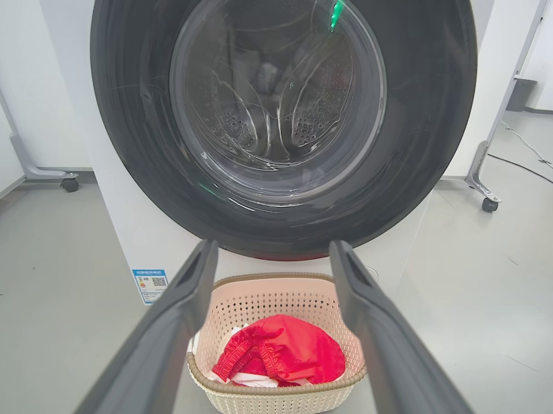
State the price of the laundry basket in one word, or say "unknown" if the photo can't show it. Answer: Unknown
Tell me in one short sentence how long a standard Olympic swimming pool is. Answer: A standard Olympic swimming pool is 50 metres long.
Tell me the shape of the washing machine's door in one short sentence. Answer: The washing machine's door is round.
Using depth, how far is the clothes seen at (285, 354) from the point at (493, 80)? Reply in plain English. Answer: Straight line: 1087 mm.
Using depth, how far is the point at (128, 135) from the point at (7, 246)? Reply in plain English. Answer: I'd say 733 mm.
Please estimate how far the point at (147, 30) lies from the point at (33, 254). Reply in plain English. Answer: My estimate is 756 mm.
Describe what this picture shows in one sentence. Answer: A gripper is held over a beige basket of red and white clothes in front of a white washing machine with a dark round door.
which one is more distant the point at (493, 80) or the point at (128, 135)
Reply in plain English. Answer: The point at (493, 80), I'd say.
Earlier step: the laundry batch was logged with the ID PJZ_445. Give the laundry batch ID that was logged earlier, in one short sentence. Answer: The laundry batch ID logged earlier was PJZ_445.
